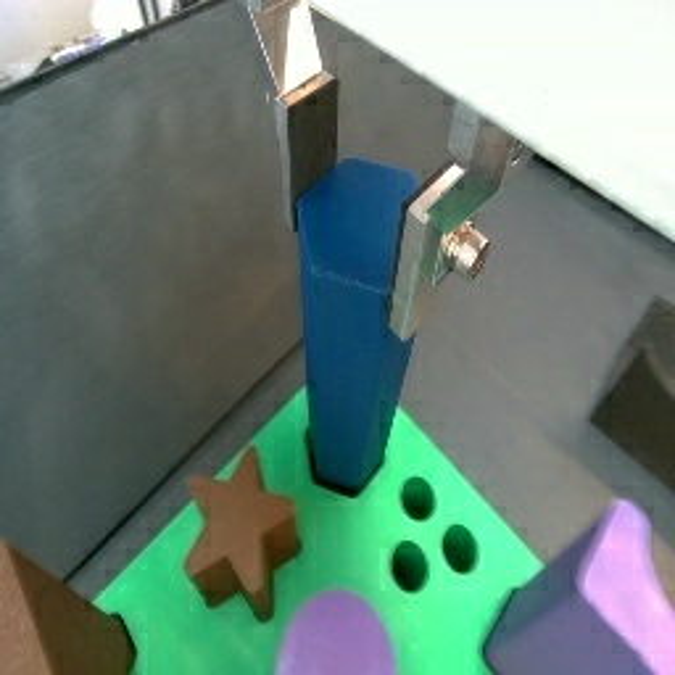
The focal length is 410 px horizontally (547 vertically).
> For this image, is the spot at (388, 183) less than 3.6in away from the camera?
No.
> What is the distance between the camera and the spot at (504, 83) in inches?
2.8in.
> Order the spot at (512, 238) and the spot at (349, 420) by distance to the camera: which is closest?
The spot at (349, 420).
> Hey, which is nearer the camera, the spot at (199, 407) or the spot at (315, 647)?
The spot at (315, 647).
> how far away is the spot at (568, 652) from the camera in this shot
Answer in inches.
6.0in.
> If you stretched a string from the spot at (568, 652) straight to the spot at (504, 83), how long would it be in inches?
6.2in.
